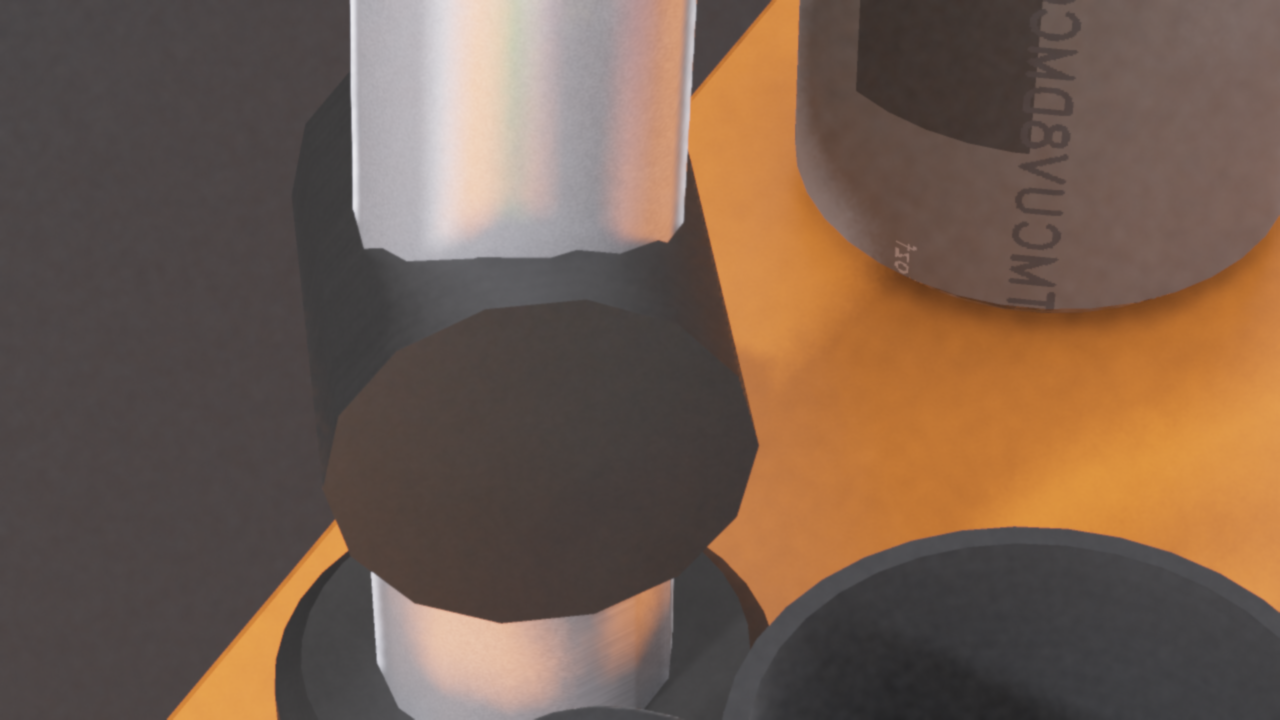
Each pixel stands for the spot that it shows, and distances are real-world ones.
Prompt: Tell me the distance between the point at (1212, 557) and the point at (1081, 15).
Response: 8.8 cm

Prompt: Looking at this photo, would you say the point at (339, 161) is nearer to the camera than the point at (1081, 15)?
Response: yep

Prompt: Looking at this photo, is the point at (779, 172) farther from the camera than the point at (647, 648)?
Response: yep

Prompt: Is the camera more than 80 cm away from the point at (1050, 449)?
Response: nope

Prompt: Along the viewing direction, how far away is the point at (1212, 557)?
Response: 58.6 cm

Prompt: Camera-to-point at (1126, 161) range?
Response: 60.3 cm

